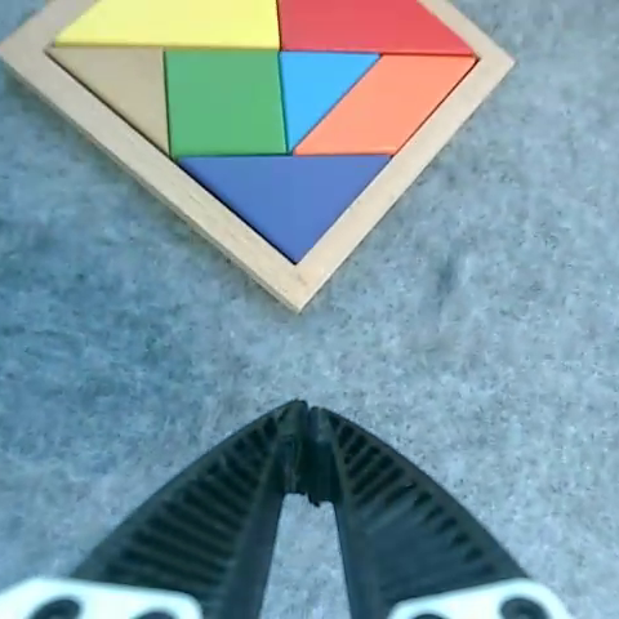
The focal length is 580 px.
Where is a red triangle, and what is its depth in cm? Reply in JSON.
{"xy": [381, 26], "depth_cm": 19.9}
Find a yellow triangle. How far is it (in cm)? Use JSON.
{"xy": [111, 22], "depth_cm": 18.2}
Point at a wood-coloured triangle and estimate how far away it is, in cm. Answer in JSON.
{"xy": [125, 76], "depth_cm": 18.0}
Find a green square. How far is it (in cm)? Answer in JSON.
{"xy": [223, 90], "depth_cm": 18.4}
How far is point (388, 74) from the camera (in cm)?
19.6
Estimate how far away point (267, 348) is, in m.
0.181
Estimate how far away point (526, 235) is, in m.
0.206
